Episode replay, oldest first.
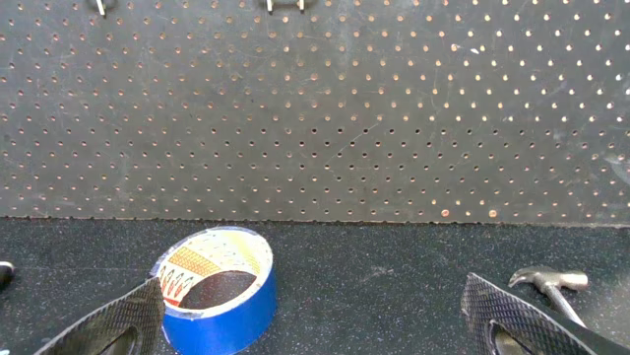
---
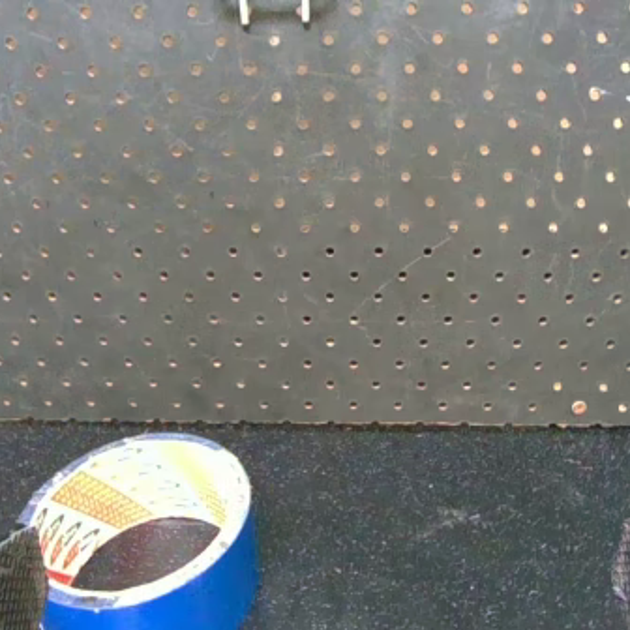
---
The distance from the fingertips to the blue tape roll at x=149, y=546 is 21.6 cm.
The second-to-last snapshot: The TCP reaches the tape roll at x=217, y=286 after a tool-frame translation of 8.8 cm left, 14.5 cm down and 13.3 cm forward.
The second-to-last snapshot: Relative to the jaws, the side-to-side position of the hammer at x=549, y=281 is 19.7 cm right.
